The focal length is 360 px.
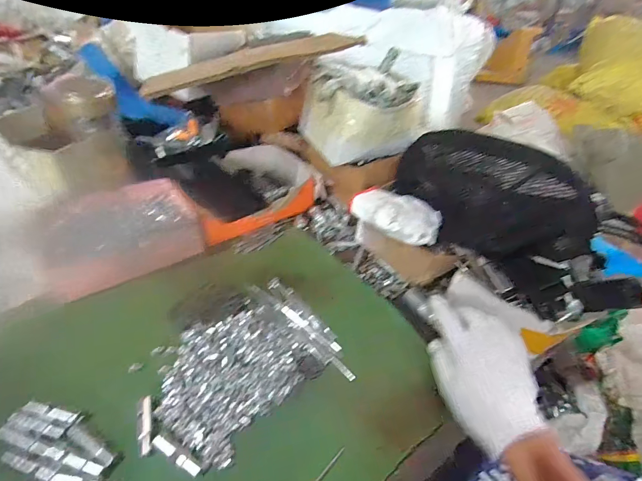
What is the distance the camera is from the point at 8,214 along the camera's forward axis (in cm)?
52.2

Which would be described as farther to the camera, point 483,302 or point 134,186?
point 134,186

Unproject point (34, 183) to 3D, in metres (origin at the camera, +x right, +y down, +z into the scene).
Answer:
(-0.408, -0.081, 0.516)

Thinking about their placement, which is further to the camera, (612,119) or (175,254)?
(612,119)

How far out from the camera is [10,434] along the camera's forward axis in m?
0.31

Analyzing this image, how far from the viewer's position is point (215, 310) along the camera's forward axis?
0.43m

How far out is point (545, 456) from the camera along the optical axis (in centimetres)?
29.4

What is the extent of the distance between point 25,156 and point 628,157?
1.54 metres

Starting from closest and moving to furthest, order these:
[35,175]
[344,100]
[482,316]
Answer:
[482,316]
[344,100]
[35,175]

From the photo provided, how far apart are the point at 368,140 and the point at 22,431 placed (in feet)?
1.57

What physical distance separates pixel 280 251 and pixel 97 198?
0.28 metres

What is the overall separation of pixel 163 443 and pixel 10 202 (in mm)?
434

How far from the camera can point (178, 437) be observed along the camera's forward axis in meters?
0.32

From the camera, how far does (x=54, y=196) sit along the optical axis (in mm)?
532

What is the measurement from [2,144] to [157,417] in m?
0.43

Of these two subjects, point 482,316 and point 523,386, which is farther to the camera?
point 482,316

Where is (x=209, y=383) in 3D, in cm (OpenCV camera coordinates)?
(-11.2, 14.3, 36.0)

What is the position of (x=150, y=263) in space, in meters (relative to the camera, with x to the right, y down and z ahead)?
(-0.216, 0.029, 0.457)

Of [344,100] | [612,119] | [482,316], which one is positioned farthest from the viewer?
[612,119]

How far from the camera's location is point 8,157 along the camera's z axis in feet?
1.60

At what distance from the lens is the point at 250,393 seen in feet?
1.17

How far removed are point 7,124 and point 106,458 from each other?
21.63 inches

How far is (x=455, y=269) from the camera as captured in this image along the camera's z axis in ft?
1.46
